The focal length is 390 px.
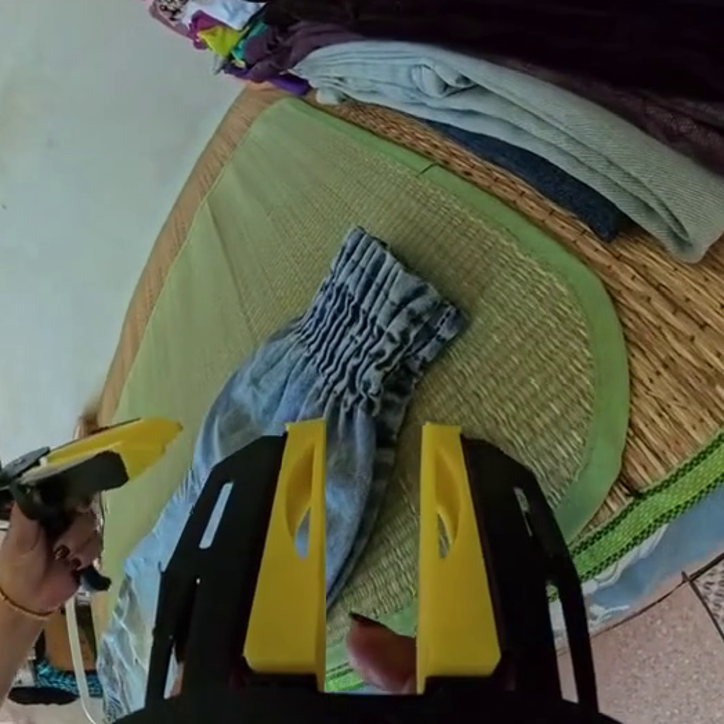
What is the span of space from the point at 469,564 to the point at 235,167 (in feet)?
2.195

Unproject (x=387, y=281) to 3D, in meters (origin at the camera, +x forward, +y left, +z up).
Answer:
(0.193, -0.012, 0.041)

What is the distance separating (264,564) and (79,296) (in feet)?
3.796

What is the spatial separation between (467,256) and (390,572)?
0.178 m

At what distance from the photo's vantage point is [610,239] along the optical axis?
14.3 centimetres

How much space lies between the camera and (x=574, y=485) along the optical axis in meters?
0.134

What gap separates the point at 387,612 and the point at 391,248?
0.223m

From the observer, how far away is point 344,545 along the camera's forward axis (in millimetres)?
189

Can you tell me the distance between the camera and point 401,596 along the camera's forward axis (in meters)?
0.177

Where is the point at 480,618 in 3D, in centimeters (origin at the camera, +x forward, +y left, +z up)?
(5.7, -2.1, -4.5)

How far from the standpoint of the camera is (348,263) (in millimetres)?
223

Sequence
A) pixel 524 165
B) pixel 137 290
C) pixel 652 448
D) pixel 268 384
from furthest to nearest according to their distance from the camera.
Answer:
pixel 137 290, pixel 268 384, pixel 524 165, pixel 652 448

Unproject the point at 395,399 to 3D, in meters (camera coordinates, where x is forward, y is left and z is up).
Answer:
(0.204, -0.018, -0.020)

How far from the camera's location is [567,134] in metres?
0.134

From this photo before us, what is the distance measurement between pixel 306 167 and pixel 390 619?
412 millimetres

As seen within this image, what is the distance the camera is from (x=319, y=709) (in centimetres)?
3.9

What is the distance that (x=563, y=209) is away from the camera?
6.85 inches

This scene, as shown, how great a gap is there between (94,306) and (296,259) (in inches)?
36.11

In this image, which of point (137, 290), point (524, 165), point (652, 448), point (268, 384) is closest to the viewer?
point (652, 448)

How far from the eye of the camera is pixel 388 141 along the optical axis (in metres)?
0.297

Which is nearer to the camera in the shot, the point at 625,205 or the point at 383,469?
the point at 625,205

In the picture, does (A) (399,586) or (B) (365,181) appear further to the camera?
(B) (365,181)

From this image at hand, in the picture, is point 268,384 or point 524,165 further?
point 268,384
